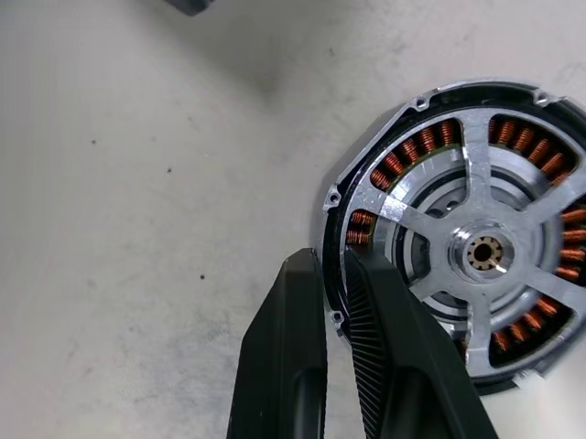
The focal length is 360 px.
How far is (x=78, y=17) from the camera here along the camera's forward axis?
0.322 feet

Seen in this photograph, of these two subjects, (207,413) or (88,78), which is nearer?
(88,78)

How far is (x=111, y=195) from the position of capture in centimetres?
10.7

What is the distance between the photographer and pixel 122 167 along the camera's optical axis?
107 mm

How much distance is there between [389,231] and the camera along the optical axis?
0.105m

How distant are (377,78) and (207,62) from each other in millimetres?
56

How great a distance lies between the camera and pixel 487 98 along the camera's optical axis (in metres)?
0.102

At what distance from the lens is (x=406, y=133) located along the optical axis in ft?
0.335

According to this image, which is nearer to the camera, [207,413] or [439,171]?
[439,171]

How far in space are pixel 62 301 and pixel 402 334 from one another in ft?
0.325

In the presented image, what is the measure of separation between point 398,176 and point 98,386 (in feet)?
0.372

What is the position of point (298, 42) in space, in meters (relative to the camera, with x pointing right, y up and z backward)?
(0.002, 0.056, -0.113)

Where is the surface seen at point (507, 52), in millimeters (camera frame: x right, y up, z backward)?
(79, 62, -131)

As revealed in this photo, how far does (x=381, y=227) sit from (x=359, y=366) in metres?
0.042

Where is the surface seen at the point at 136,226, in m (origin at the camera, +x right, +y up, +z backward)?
(-0.047, -0.002, -0.111)

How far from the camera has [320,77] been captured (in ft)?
0.383

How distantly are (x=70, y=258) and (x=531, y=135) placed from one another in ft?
0.457

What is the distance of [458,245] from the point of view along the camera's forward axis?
100 mm

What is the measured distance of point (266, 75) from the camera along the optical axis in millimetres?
113

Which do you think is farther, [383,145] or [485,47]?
[485,47]
